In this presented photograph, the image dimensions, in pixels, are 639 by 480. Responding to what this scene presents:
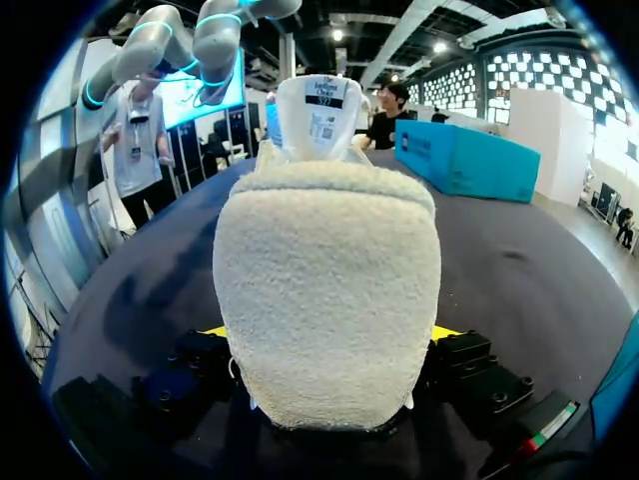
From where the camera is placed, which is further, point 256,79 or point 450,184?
point 256,79

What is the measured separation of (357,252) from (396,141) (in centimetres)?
68.2

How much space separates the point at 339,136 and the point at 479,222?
257 millimetres

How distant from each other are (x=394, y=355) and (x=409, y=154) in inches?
22.50

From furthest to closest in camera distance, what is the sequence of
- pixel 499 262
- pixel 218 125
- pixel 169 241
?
1. pixel 218 125
2. pixel 169 241
3. pixel 499 262

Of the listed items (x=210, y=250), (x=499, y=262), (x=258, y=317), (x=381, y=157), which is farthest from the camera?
(x=381, y=157)

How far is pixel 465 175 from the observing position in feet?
1.10

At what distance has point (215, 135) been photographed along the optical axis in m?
2.93

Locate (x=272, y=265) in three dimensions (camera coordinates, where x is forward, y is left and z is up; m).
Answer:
(0.051, 0.015, -0.005)

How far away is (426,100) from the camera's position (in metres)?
5.30

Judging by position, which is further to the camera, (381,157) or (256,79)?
(256,79)

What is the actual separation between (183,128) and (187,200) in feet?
8.47

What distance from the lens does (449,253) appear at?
0.686 ft

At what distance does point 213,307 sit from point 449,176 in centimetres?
41.9

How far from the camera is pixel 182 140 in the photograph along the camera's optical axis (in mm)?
1941

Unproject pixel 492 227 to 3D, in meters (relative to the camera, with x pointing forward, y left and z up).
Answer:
(0.254, -0.244, 0.028)

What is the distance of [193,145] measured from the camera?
223.7cm

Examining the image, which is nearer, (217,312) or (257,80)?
(217,312)

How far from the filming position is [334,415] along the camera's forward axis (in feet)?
0.17

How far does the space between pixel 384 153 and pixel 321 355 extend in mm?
827

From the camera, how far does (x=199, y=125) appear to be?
7.831 feet

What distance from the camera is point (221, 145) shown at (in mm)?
3021

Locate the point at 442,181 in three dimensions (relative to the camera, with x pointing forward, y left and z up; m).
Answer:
(0.361, -0.215, 0.126)
